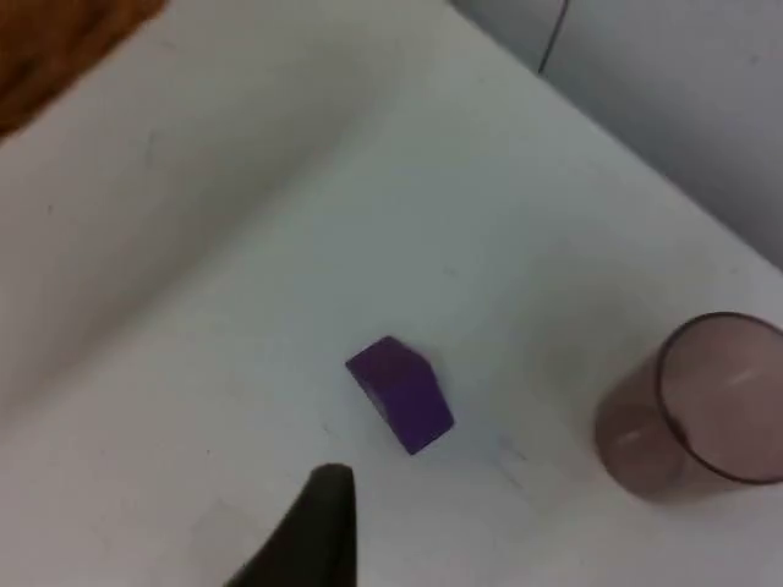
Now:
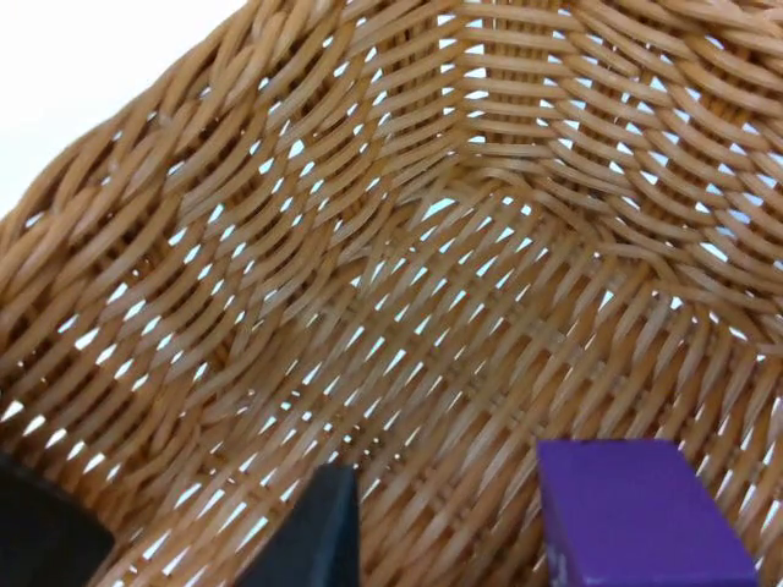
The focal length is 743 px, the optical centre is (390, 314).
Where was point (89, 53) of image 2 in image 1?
out of view
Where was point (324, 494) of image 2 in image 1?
on the gripper
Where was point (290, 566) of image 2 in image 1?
on the gripper
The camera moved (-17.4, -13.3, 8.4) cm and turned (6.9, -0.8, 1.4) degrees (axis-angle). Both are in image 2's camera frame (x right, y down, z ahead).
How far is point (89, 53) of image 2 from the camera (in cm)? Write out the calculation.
Match in image 1: out of view, so can't triangulate
Estimated depth ≈ 43.6 cm
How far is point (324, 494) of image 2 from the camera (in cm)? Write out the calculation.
Match in image 1: it moves with the camera, so can't triangulate
Estimated depth ≈ 10.2 cm
